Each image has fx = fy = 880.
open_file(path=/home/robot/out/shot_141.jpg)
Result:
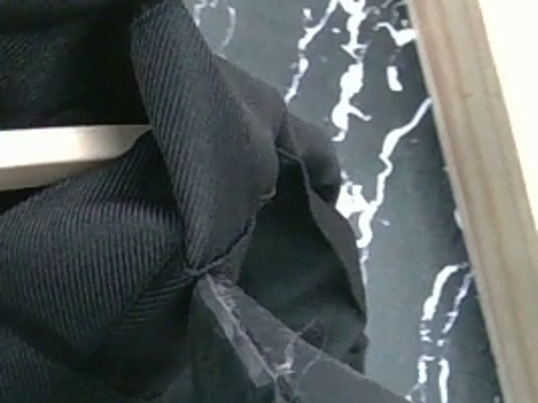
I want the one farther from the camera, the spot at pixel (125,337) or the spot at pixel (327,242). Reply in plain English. The spot at pixel (327,242) is deeper.
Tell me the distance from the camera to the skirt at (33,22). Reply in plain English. Depth: 0.143 m.
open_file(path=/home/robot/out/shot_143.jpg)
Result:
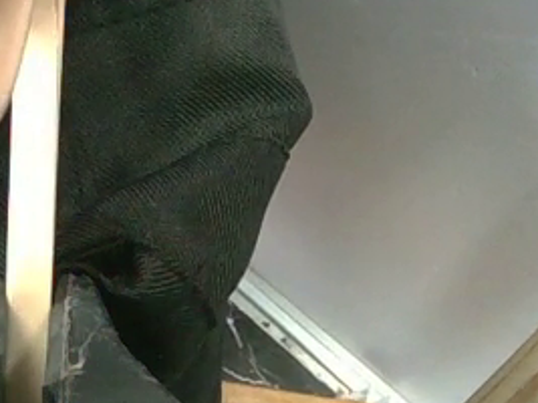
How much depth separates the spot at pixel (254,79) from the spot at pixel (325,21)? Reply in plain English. The spot at pixel (325,21) is farther by 0.233 m.
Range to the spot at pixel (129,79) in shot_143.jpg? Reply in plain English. Roughly 0.172 m.
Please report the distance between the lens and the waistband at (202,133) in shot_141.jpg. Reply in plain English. Roughly 0.150 m from the viewpoint.
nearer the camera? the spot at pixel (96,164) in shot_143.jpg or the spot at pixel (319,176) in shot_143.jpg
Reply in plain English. The spot at pixel (96,164) in shot_143.jpg, by the look of it.
